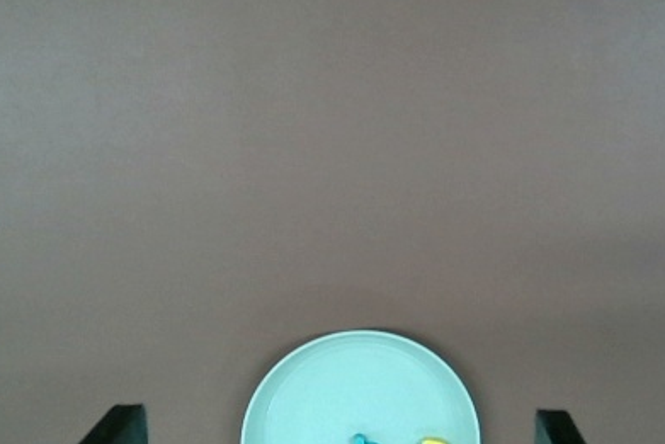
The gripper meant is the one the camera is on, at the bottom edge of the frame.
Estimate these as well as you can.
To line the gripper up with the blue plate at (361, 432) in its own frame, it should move 1 centimetre to the left and 20 centimetres down.
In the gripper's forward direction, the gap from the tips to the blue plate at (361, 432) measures 38 centimetres.
